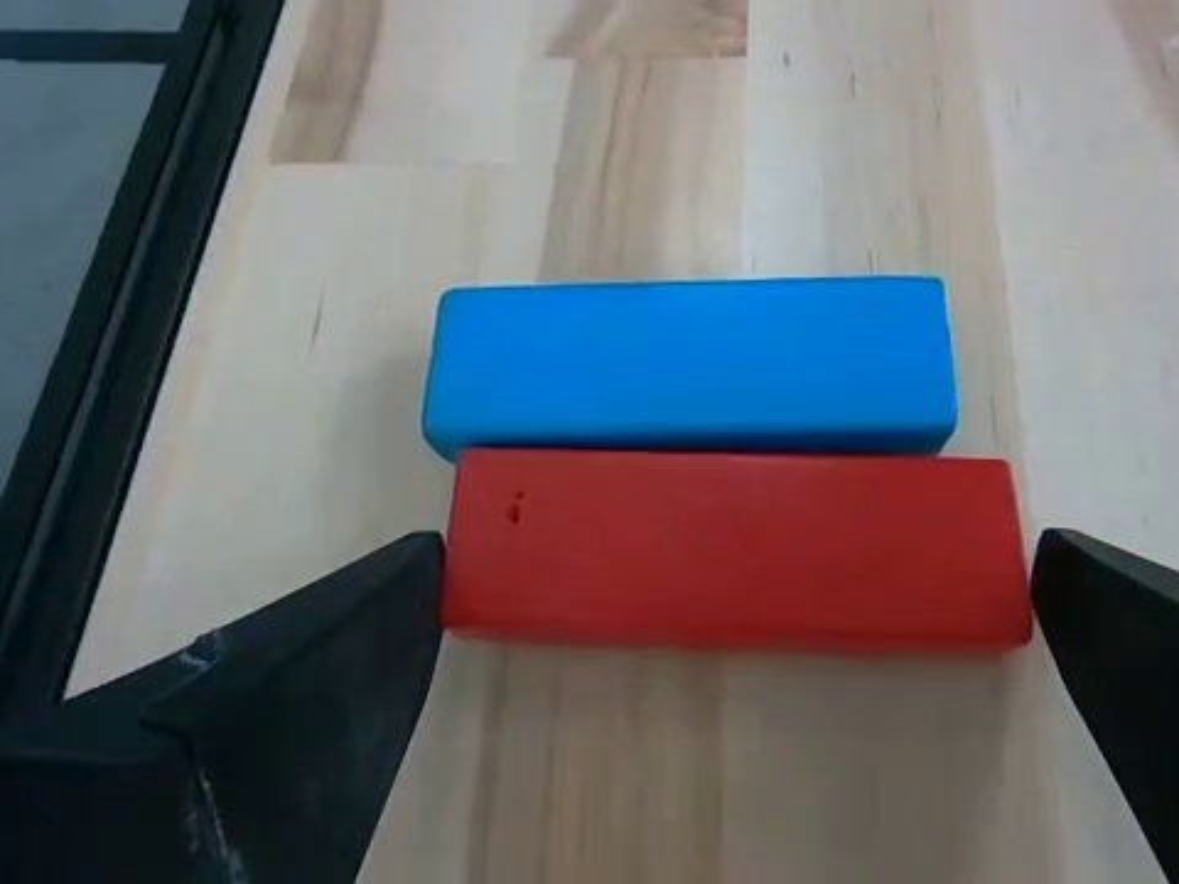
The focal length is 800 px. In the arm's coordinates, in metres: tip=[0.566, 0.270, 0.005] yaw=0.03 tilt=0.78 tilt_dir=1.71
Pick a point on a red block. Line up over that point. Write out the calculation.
Red block: at (620, 548)
Going straight down, the gripper lands at: (761, 571)
Error right in the picture ~ -0.018 m
Error up in the picture ~ 0.002 m
Picture right, in the arm's axes = (cos(yaw), sin(yaw)) = (cos(0.03), sin(0.03)) = (1.000, 0.030)
Picture up, in the arm's axes = (-sin(yaw), cos(yaw)) = (-0.030, 1.000)
Move = error right * picture right + error up * picture up = -0.018 * (1.000, 0.030) + 0.002 * (-0.030, 1.000) = (-0.018, 0.001) m
Goal = tip + move = (0.566, 0.270) + (-0.018, 0.001) = (0.548, 0.271) m
Distance to move = sqrt((-0.018)**2 + 0.001**2) = 0.018 m
Lined up already (within 0.02 m)? 0.018 < 0.02, so yes
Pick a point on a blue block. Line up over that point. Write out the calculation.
Blue block: at (767, 364)
Going straight down, the gripper lands at: (761, 571)
Error right in the picture ~ 0.003 m
Error up in the picture ~ 0.027 m
Picture right, in the arm's axes = (cos(yaw), sin(yaw)) = (cos(0.03), sin(0.03)) = (1.000, 0.030)
Picture up, in the arm's axes = (-sin(yaw), cos(yaw)) = (-0.030, 1.000)
Move = error right * picture right + error up * picture up = 0.003 * (1.000, 0.030) + 0.027 * (-0.030, 1.000) = (0.002, 0.027) m
Goal = tip + move = (0.566, 0.270) + (0.002, 0.027) = (0.568, 0.297) m
Distance to move = sqrt(0.002**2 + 0.027**2) = 0.027 m
Lined up already (within 0.02 m)? 0.027 >= 0.02, so no
